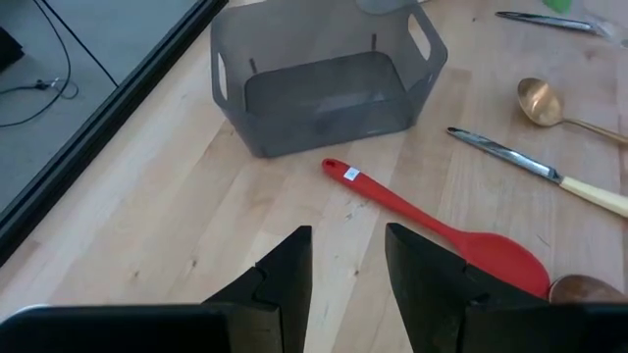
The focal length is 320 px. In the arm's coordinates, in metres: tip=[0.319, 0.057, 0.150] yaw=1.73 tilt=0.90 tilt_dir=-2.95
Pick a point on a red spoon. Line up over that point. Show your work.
Red spoon: pixel (432, 221)
Spot straight below the gripper: (341, 312)
Gap right in the image ≈ 0.078 m
Gap up in the image ≈ 0.067 m
Image right, in the arm's axes = (cos(yaw), sin(yaw)) = (cos(1.73), sin(1.73)) = (-0.159, 0.987)
Image up, in the arm's axes = (-sin(yaw), cos(yaw)) = (-0.987, -0.159)
Move = gap right × image right + gap up × image up = 0.078 × (-0.159, 0.987) + 0.067 × (-0.987, -0.159) = (-0.079, 0.066) m
New position = tip + move = (0.319, 0.057) + (-0.079, 0.066) = (0.240, 0.123) m
Length of the move = √((-0.079)² + 0.066²) = 0.103 m
Lined up already (within 0.02 m)? 0.103 ≥ 0.02, so no
